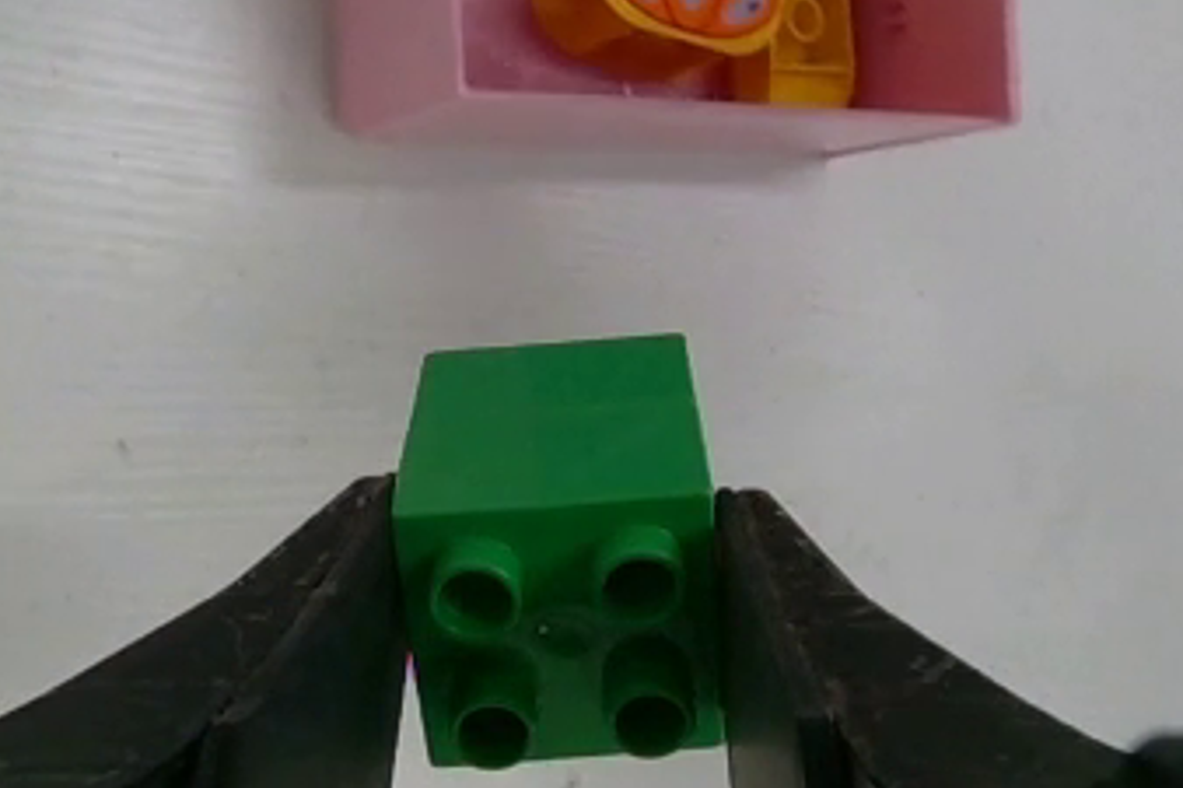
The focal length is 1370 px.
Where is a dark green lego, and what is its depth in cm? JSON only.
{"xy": [551, 495], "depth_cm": 13.2}
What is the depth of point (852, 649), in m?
0.10
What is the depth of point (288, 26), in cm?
34.0
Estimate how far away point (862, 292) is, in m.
0.44
